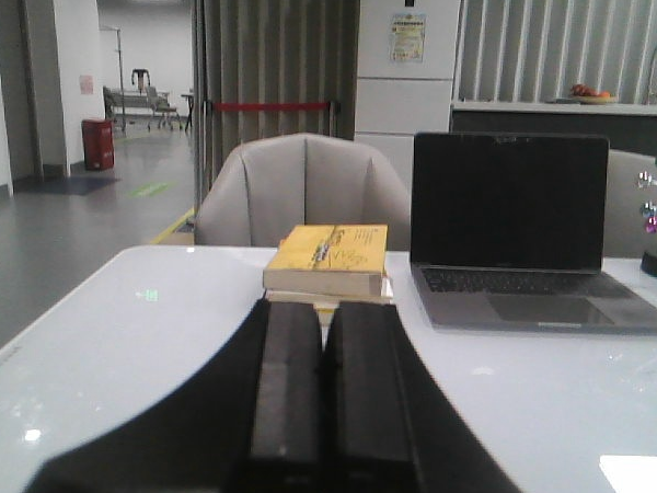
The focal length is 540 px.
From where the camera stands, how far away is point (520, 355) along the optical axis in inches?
23.29

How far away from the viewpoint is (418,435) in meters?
0.076

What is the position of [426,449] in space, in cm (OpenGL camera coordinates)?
(1.3, -2.7, -7.3)

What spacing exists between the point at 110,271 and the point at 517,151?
641mm

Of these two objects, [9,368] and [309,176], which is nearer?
[9,368]

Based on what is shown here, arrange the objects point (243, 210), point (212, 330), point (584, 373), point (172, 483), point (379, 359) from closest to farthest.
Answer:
point (172, 483) < point (379, 359) < point (584, 373) < point (212, 330) < point (243, 210)

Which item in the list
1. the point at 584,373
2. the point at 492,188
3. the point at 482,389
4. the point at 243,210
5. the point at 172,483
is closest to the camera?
the point at 172,483

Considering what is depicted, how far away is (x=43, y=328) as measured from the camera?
62.3 cm

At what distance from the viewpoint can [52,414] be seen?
47.1 centimetres

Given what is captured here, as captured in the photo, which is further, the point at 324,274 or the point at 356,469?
the point at 324,274

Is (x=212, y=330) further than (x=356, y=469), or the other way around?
(x=212, y=330)

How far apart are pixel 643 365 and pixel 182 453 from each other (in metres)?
0.629

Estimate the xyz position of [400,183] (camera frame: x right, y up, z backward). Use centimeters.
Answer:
(15.6, 13.7, -116.2)

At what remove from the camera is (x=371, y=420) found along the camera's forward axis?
78 mm

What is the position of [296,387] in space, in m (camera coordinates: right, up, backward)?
(-0.005, -0.022, -0.087)

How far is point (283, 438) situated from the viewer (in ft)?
0.245

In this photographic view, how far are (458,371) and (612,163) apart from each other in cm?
78.7

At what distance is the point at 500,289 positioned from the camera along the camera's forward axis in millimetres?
752

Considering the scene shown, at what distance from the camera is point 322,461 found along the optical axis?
7.3cm

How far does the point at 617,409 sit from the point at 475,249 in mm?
368

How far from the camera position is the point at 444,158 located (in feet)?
2.690

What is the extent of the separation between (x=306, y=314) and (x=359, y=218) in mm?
1085

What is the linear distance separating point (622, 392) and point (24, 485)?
0.517 m
